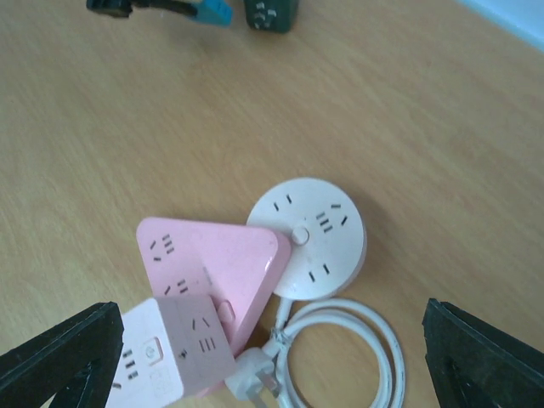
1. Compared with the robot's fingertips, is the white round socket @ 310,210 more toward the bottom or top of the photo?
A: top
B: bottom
A
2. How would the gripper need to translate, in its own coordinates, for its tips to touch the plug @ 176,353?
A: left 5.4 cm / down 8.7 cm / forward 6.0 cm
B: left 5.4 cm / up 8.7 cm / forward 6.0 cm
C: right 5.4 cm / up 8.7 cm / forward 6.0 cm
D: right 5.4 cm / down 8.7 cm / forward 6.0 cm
A
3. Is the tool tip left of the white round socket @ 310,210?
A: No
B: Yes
B
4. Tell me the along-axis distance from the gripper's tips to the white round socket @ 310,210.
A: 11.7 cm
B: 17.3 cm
B
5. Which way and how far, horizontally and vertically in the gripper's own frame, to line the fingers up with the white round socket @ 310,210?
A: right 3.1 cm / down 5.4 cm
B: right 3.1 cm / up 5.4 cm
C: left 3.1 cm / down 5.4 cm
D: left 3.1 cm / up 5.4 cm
A
